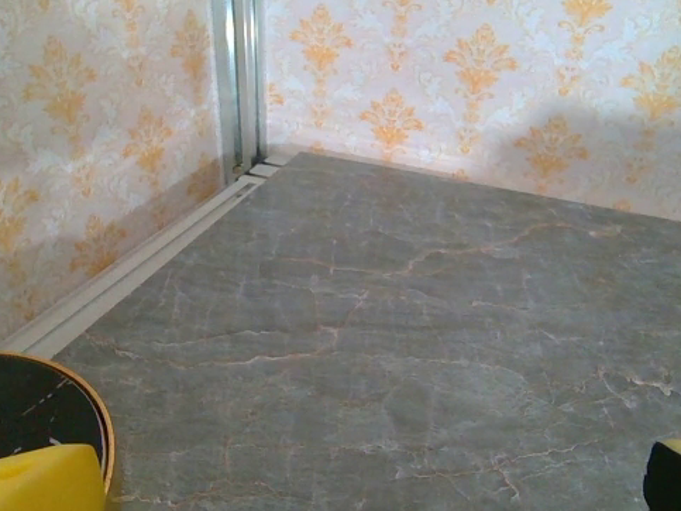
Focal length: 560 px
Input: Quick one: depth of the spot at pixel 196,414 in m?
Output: approximately 0.253 m
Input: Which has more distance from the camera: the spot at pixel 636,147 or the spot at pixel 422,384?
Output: the spot at pixel 636,147
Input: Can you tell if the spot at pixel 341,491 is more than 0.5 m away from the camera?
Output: nope
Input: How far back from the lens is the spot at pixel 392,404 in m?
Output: approximately 0.261 m
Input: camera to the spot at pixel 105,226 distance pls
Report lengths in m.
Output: approximately 0.428 m
